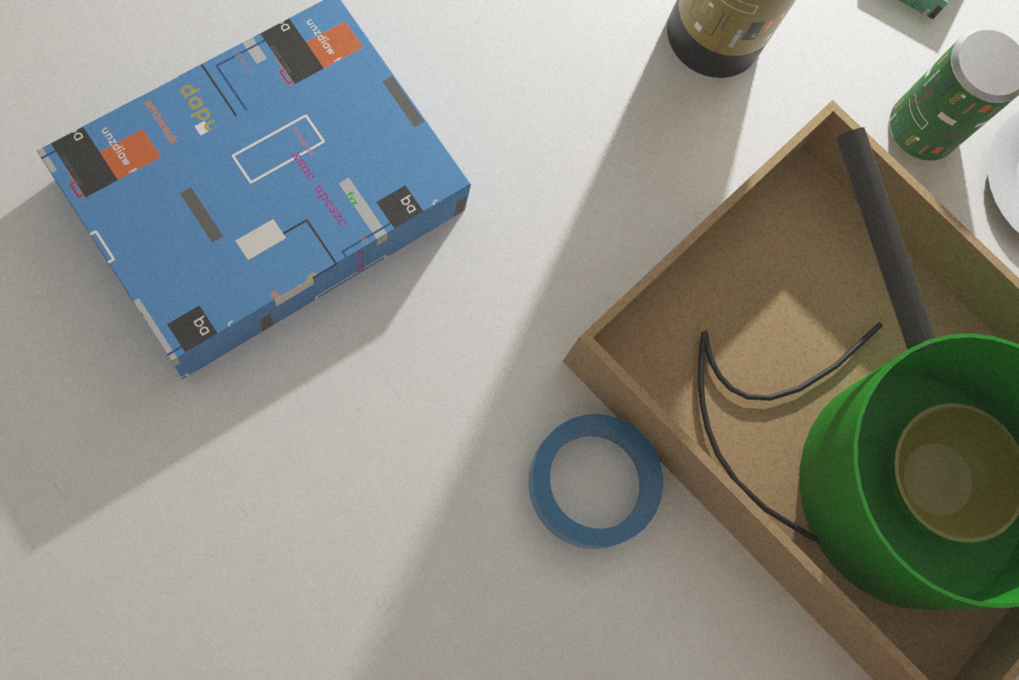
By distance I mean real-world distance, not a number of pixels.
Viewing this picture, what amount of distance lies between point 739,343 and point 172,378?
458mm

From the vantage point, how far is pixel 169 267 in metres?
0.868

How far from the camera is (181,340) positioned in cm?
85.4

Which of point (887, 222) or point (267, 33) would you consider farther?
point (267, 33)

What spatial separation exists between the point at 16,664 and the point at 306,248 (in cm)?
36.6

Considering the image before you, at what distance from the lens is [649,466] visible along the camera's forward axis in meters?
0.908

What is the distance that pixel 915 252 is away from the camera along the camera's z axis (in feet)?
3.290

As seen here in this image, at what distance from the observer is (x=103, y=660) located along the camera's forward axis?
2.769 ft

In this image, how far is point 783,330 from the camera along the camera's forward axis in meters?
0.975

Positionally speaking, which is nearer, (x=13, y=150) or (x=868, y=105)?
(x=13, y=150)

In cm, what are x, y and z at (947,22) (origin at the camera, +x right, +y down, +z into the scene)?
(40.6, -29.4, 107.9)

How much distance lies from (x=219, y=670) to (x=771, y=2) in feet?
2.165

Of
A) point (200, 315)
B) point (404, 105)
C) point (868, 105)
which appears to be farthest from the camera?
point (868, 105)

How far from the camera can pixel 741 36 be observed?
0.964m

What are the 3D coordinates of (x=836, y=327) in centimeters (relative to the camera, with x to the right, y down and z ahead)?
(27.6, -1.0, 98.1)

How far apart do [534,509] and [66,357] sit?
1.248 feet

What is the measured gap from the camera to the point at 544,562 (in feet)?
2.960
